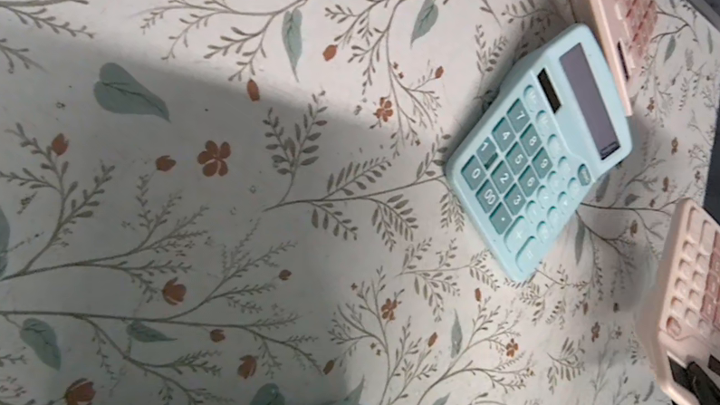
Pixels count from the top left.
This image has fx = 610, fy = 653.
[request] Would the blue calculator at pixel (548, 140) get closer to the centre if the camera's view shifted left? Return JSON.
[reply] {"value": "no"}
[request] If the pink calculator at pixel (687, 322) tows the blue calculator at pixel (548, 140) behind it, which way is the pair heading in the image, right or left? Return JSON.
[reply] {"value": "right"}
[request] If the image were rotated a full 360 degrees, which side would the pink calculator at pixel (687, 322) be on, right or left? Return JSON.
[reply] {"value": "right"}
